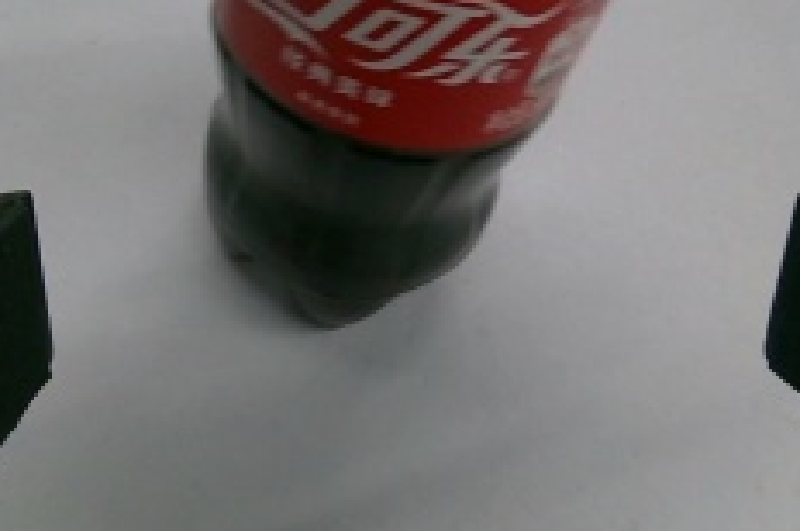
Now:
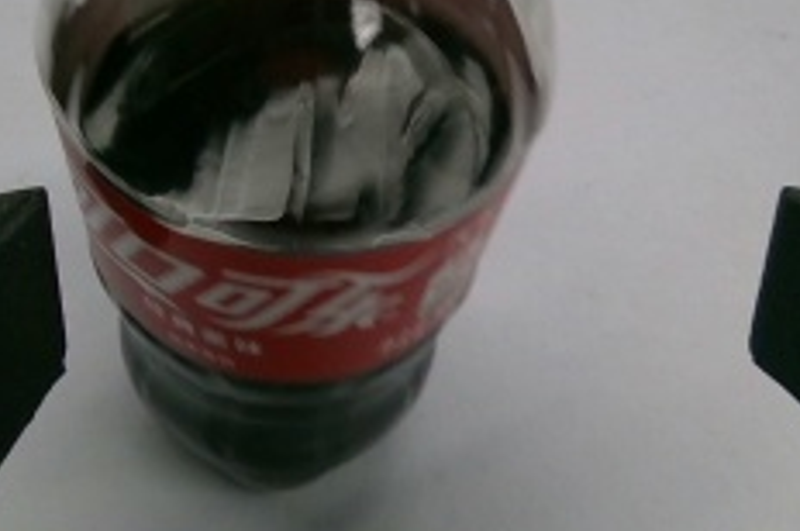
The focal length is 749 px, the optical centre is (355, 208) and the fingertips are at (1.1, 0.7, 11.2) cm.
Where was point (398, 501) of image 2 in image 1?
[445, 347]
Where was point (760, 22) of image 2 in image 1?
out of view
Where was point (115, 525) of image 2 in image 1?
[178, 344]
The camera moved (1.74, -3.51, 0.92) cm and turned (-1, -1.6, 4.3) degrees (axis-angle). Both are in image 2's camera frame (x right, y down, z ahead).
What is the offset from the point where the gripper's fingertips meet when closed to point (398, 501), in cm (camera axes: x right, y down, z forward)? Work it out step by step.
Match in image 1: (445, 347)
Lens distortion: small
Without the rotation = (445, 347) rotated by (1, 1.6, -4.3) degrees = (476, 326)
Disparity in y = 326 − 501 = -175 px
Pixels from centre = 326 − 208 = 118 px
Depth = (focal length × move down − pixels from centre × move ahead) ÷ disparity = (749 × (-3.51) − 118 × 0.92) ÷ (-175) = (-2628.99 − 108.56) ÷ (-175) = -2737.55 ÷ (-175) = 15.6 cm
Right of the camera = (x − centre x) × depth ÷ focal length = (398 − 355) × 15.6 ÷ 749 = 0.9 cm
Down from the camera = (y − centre y) × depth ÷ focal length = (501 − 208) × 15.6 ÷ 749 = 6.1 cm
Offset = (right, down, depth) − fingertips = (0.9, 6.1, 15.6) − (1.1, 0.7, 11.2) = (-0.2, 5.4, 4.4) cm
Between the fingers? no
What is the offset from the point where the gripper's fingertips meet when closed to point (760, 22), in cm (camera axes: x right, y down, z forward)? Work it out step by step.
Match in image 1: out of view, so can't triangulate
Depth by eye ≈ 26.6 cm
Right of the camera ≈ 14.5 cm
Down from the camera ≈ -6.7 cm
Offset = (right, down, depth) − fingertips = (14.5, -6.7, 26.6) − (1.1, 0.7, 11.2) = (13.4, -7.4, 15.4) cm
Between the fingers? no
